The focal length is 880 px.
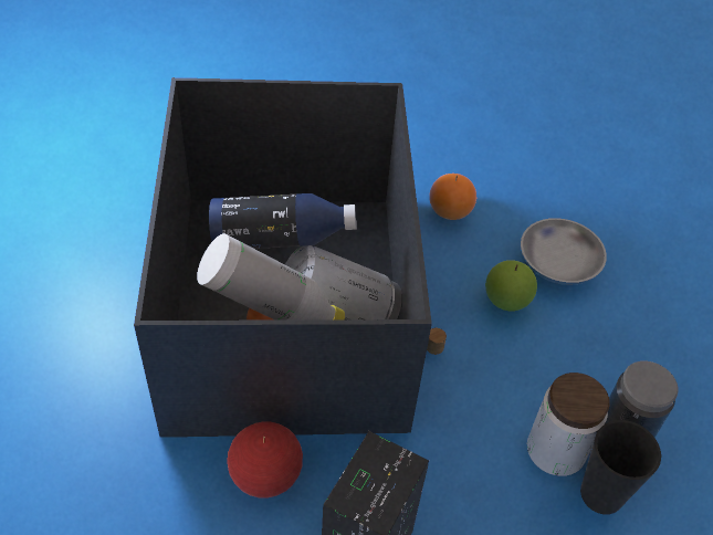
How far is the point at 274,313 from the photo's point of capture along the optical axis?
97.3 centimetres

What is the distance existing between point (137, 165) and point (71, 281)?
0.782ft

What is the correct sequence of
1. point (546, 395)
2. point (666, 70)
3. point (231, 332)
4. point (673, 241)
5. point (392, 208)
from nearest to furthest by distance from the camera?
point (231, 332), point (546, 395), point (392, 208), point (673, 241), point (666, 70)

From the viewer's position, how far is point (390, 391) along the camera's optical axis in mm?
997

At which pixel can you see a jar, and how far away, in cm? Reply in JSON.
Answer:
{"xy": [643, 396], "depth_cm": 97.4}

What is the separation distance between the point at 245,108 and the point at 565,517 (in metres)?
0.658

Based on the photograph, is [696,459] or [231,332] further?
[696,459]

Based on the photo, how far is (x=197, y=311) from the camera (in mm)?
1171

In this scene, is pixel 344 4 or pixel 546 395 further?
pixel 344 4

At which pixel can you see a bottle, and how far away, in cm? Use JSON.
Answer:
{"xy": [279, 219], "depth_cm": 103.1}

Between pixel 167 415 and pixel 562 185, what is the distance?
716 mm

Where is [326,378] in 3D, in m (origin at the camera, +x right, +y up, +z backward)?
(-0.033, -0.123, -0.970)

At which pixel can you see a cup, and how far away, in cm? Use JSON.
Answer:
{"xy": [624, 457], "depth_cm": 100.4}

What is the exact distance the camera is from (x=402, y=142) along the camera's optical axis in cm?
110.9

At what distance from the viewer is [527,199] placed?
1348 millimetres

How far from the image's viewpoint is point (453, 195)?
1263 millimetres

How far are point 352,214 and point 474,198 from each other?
0.298 meters

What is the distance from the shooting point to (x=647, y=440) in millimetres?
965

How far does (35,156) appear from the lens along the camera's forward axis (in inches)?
53.22

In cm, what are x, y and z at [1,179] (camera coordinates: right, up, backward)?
(-52.3, 13.0, -131.6)

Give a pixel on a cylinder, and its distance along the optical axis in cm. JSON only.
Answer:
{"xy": [437, 341], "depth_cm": 112.9}
